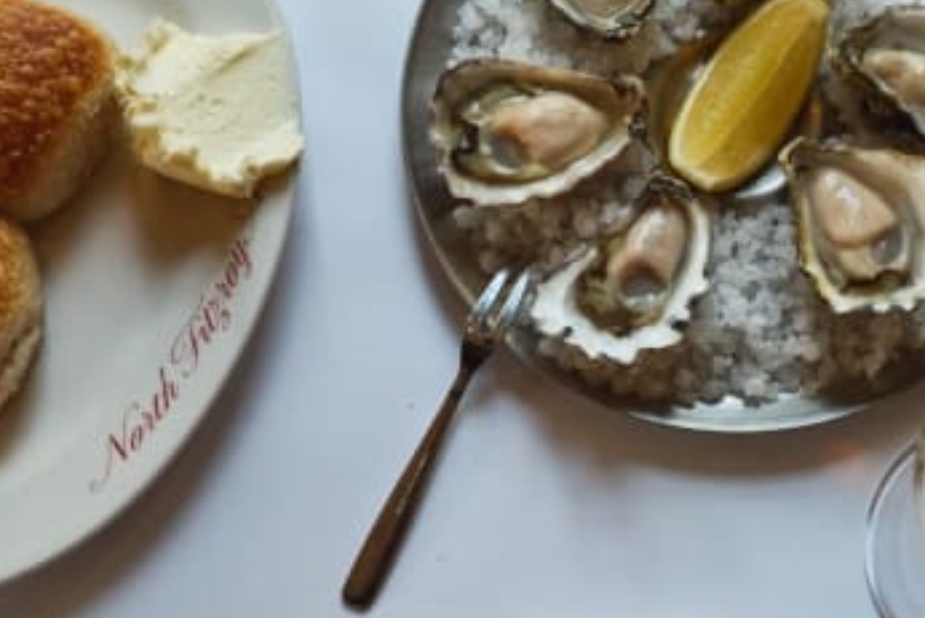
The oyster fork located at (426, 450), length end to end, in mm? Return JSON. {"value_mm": 136}
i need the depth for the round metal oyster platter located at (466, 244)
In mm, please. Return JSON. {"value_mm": 760}
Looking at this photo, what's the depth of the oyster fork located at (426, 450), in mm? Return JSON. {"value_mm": 751}
